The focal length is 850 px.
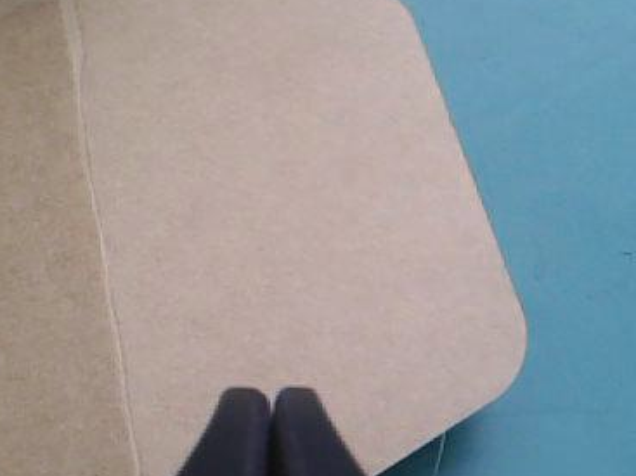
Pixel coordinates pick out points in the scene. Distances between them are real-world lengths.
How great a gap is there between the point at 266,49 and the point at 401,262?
9.4 centimetres

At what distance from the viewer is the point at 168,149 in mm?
278

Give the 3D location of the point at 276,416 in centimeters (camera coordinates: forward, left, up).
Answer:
(10.7, 0.5, -2.2)

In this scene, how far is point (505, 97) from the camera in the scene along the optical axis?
0.961 feet

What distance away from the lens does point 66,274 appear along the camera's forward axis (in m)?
0.257

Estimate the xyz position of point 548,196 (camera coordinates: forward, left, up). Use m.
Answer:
(0.275, -0.072, 0.013)

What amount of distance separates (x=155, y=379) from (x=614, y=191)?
0.153m

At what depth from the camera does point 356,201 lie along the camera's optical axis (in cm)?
26.9

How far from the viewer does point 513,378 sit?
24.4 cm

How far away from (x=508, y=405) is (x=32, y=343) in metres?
0.137

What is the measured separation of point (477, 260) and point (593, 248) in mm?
36

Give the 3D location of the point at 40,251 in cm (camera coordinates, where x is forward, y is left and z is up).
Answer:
(26.0, 8.6, -0.4)

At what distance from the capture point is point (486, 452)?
0.236 m

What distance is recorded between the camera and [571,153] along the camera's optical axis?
282mm

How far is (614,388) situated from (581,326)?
19 millimetres

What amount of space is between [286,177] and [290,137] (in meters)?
0.016

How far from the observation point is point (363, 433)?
0.769 feet

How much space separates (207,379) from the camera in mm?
241
